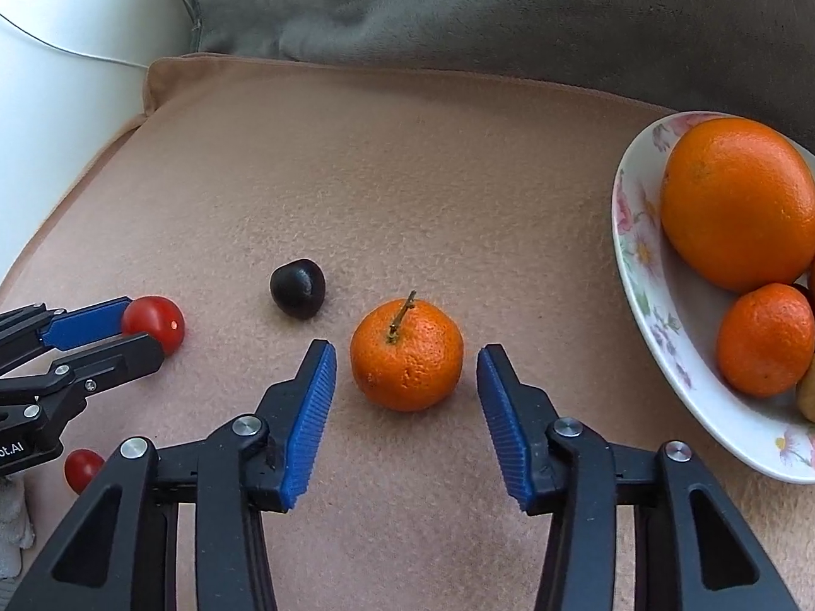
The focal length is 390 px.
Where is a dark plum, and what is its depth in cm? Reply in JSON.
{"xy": [298, 289], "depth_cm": 15.1}
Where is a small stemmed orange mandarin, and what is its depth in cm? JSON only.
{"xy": [407, 355], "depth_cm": 11.0}
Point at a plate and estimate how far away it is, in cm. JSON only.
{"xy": [637, 260], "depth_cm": 11.5}
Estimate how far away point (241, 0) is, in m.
0.270
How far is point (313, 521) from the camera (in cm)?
10.7
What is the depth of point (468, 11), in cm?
17.5
